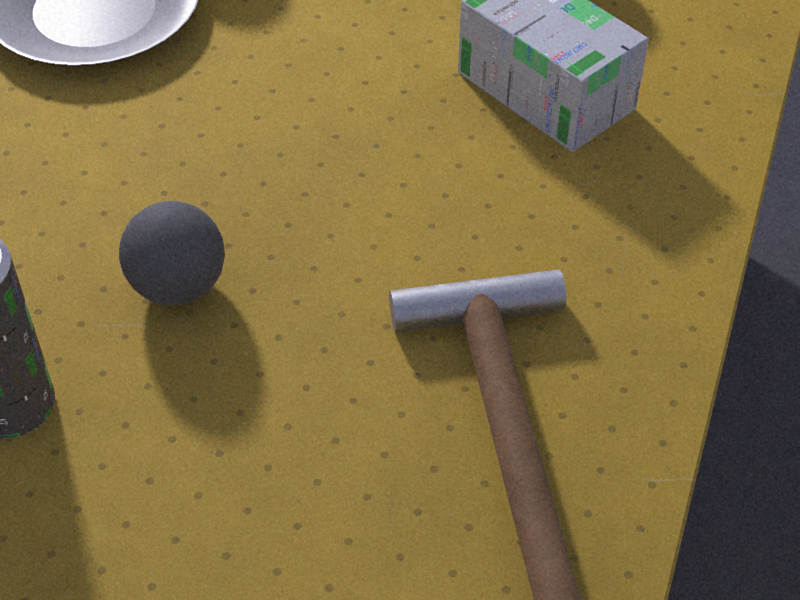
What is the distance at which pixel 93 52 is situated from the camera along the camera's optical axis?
102.8 centimetres

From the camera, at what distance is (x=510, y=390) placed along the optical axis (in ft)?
2.652

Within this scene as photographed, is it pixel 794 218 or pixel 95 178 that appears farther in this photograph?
pixel 794 218

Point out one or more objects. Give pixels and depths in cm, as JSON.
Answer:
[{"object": "ball", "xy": [171, 253], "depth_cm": 83.4}, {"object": "hammer", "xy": [504, 403], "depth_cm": 80.2}]

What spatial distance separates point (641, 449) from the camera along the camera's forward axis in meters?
0.812

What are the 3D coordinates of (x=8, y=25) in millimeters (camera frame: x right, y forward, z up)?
(-301, 1046, 211)

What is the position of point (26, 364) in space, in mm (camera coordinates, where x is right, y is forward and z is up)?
(-213, 777, -37)

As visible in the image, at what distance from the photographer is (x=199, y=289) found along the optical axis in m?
0.854

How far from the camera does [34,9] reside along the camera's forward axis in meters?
1.073

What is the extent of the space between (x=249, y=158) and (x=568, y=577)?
39.9 cm

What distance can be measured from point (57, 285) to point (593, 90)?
38.7 centimetres

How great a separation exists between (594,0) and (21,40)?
1.473 ft

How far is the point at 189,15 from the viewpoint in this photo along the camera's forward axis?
1.047m

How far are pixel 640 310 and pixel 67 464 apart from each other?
1.221ft

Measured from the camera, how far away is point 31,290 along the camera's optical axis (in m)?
0.891

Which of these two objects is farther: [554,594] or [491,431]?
[491,431]

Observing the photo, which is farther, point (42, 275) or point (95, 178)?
point (95, 178)

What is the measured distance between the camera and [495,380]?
814 mm
